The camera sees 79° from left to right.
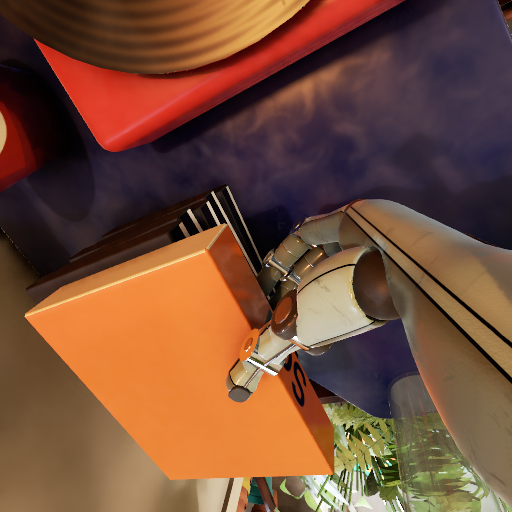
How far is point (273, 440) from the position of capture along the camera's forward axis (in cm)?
21.5

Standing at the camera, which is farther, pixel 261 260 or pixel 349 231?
pixel 261 260

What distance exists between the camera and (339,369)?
1.247 feet

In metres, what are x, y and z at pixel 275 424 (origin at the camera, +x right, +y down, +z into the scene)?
(0.013, 0.112, 0.206)

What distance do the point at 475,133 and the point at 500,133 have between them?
1.7cm

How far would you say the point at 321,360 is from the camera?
37.9 centimetres

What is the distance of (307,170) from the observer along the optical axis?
10.91 inches

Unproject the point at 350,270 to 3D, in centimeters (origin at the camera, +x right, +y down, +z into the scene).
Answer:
(3.2, 0.5, 10.6)

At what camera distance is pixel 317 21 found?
16.7cm

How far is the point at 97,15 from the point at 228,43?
0.252 feet

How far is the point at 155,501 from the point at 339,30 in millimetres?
639

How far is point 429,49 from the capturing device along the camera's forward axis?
0.220m

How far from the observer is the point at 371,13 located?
0.601ft

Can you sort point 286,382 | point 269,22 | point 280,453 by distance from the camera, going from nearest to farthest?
point 269,22, point 286,382, point 280,453

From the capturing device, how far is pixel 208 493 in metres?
0.596

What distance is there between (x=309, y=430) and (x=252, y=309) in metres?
0.094

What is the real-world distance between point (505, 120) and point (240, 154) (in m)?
0.206

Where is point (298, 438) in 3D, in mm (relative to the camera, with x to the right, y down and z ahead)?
(28, 122, 208)

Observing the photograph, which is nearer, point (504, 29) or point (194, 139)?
point (504, 29)

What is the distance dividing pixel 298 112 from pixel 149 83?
119mm

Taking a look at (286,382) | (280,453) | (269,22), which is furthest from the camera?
(280,453)

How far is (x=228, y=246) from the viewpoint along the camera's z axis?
175mm

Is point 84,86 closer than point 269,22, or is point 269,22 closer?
point 269,22
